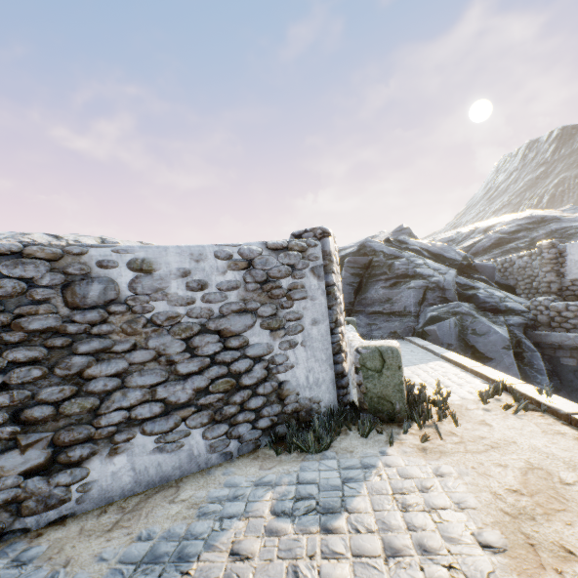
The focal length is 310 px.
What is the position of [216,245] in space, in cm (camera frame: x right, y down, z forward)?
(-101, -60, 436)

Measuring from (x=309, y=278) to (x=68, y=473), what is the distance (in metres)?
3.84

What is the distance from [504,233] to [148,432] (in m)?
24.2

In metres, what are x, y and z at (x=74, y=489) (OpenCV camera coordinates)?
(-2.30, 2.16, 3.32)

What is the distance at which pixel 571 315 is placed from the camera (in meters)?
10.3

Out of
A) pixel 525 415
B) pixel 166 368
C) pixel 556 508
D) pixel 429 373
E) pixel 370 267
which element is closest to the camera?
pixel 556 508

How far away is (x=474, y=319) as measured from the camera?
11.1m

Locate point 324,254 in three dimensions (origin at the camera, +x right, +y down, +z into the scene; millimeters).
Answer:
(591, -564, 5167)

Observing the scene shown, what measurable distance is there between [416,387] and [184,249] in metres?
5.24

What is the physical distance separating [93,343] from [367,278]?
1299 cm

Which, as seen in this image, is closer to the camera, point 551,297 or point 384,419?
point 384,419

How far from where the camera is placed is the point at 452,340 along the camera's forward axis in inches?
429

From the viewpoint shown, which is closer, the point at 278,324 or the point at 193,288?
the point at 193,288

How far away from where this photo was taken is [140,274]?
151 inches

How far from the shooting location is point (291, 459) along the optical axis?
157 inches

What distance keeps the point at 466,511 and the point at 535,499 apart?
67 centimetres

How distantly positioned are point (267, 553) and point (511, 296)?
45.1 ft

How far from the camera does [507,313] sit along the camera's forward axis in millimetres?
11758

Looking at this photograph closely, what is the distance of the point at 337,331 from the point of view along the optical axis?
5.14 meters

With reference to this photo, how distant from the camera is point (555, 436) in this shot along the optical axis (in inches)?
152

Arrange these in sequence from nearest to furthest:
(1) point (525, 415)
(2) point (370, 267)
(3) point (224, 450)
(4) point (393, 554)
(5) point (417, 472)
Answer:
(4) point (393, 554)
(5) point (417, 472)
(3) point (224, 450)
(1) point (525, 415)
(2) point (370, 267)

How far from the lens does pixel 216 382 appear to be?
417cm

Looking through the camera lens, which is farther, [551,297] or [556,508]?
[551,297]
